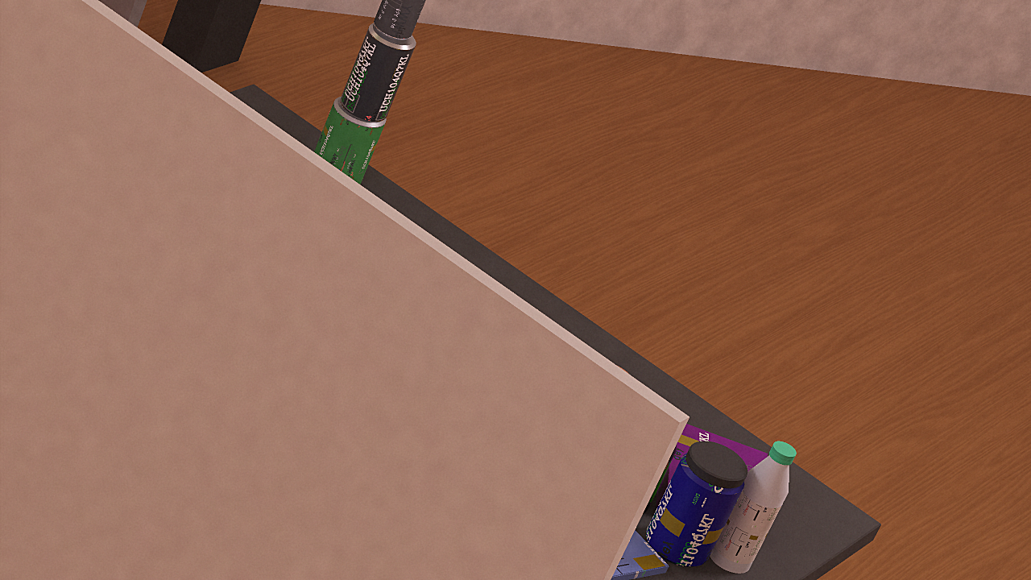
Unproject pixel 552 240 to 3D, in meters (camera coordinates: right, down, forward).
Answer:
(0.067, -0.091, 6.122)

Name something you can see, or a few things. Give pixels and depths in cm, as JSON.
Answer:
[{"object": "can", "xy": [376, 76], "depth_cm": 439.4}, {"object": "bottle", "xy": [755, 511], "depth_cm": 401.2}]

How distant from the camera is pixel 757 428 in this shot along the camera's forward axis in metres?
5.829

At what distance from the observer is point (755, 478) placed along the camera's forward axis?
400.5 cm

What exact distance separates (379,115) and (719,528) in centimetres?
79.2

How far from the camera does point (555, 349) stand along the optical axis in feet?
10.937

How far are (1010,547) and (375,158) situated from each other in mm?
1351

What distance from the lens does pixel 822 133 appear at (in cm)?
693.9

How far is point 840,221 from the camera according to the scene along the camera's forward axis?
662.4 centimetres

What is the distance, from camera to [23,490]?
3774 millimetres

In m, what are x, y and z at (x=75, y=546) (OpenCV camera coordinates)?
(-0.494, 0.288, 3.753)

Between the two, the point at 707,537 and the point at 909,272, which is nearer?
the point at 707,537

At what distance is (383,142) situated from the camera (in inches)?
244.00

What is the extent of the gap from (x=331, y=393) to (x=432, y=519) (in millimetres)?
171

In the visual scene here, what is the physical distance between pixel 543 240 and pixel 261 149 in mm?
2659

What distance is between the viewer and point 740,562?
4051mm

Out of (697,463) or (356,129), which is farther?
(356,129)

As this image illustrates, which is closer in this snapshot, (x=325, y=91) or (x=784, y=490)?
(x=784, y=490)
